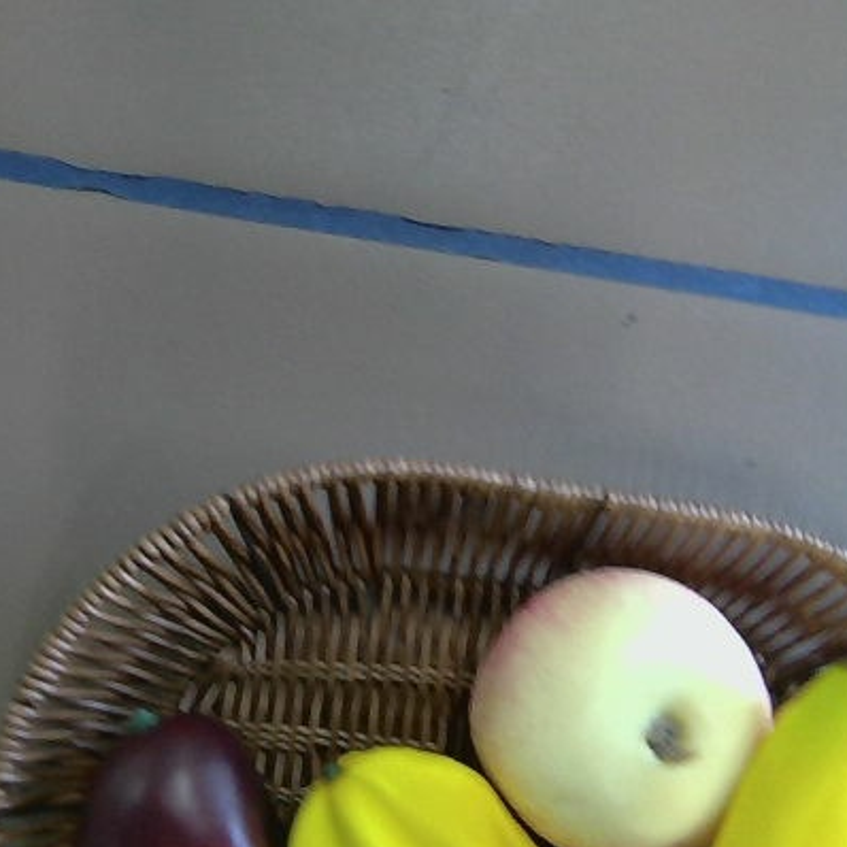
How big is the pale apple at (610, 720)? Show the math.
True size ≈ 7.8 cm
Opposite edges: (546, 837), (685, 586)
Apparent size = √((685 − 546)² + (837 − 586)²) = 287 px
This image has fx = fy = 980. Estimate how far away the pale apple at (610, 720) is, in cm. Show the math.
Distance from the camera = focal length × true size ÷ apparent size = 980 × 7.8 ÷ 287 = 26.6 cm
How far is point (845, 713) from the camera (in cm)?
23.5
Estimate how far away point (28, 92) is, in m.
0.327
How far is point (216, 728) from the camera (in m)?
0.284
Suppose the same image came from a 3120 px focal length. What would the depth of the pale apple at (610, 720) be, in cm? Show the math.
Distance from the camera = focal length × true size ÷ apparent size = 3120 × 7.8 ÷ 287 = 84.8 cm
